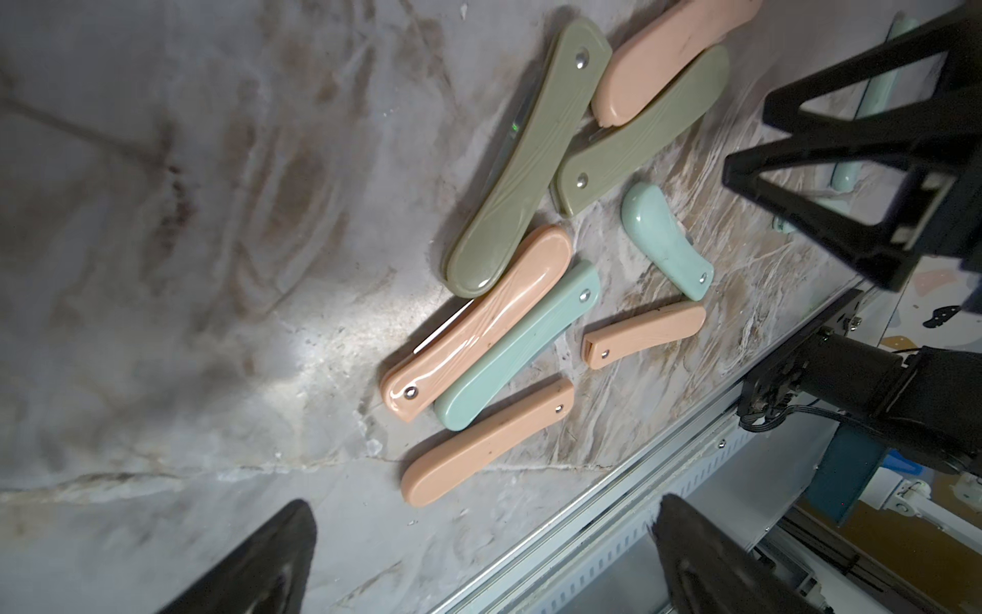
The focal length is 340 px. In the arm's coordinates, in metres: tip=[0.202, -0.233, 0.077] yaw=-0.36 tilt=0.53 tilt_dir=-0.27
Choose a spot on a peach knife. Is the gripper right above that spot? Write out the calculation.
Peach knife: pixel (417, 380)
Spot straight below the gripper: (416, 402)
Offset right in the picture ≈ 0.002 m
Offset up in the picture ≈ 0.009 m
Picture right, in the arm's axes = (cos(yaw), sin(yaw)) = (cos(-0.36), sin(-0.36)) = (0.936, -0.352)
Picture up, in the arm's axes = (-sin(yaw), cos(yaw)) = (0.352, 0.936)
Move = offset right × picture right + offset up × picture up = 0.002 × (0.936, -0.352) + 0.009 × (0.352, 0.936) = (0.005, 0.008) m
Goal = tip + move = (0.202, -0.233) + (0.005, 0.008) = (0.207, -0.225) m
Distance to move = √(0.005² + 0.008²) = 0.009 m
Lined up (within 0.02 m)? 0.009 < 0.02, so yes
